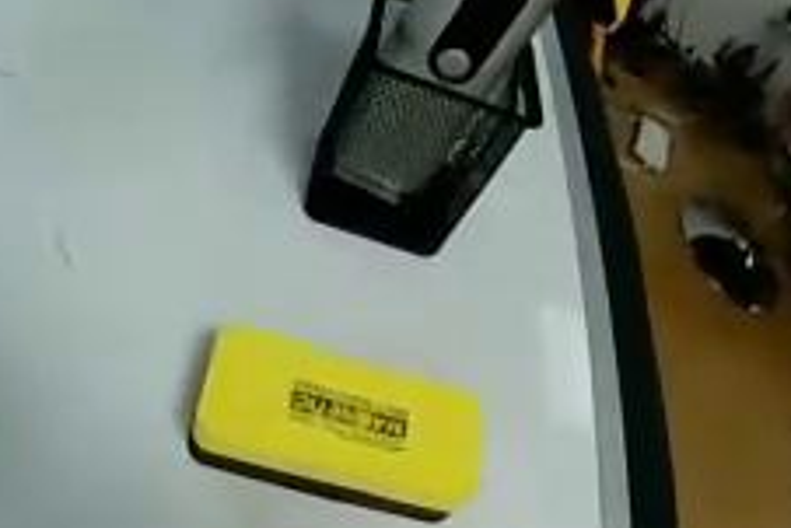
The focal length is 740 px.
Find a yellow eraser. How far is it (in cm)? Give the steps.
Location: (306, 417)
Endpoints: (205, 388), (478, 465)
Size in the image = sqrt((478 - 205)**2 + (465 - 388)**2) = 284 px
True size ~ 10.7 cm
Distance from the camera = focal length * true size / size in the image = 740 * 10.7 / 284 = 27.9 cm
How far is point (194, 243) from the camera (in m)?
0.323
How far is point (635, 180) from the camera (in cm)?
189.2
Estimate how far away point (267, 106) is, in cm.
38.3
